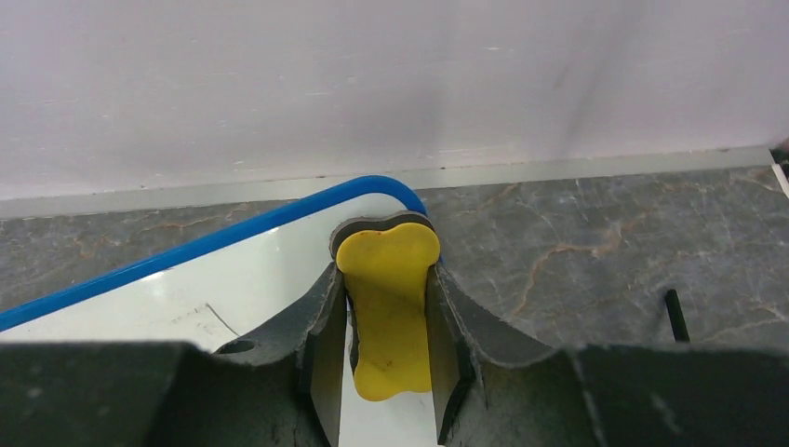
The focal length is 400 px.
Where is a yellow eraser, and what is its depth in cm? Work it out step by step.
Location: (386, 326)
Edge pixels: (382, 221), (409, 391)
Span in pixels = √((409 − 382)² + (391 − 221)²) = 172 px
Physical span ≈ 6.2 cm
Distance from the camera = focal length × physical span ÷ span in pixels = 400 × 6.2 ÷ 172 = 14.4 cm
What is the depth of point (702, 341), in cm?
26.4
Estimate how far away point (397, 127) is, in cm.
30.4
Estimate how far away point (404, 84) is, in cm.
26.7
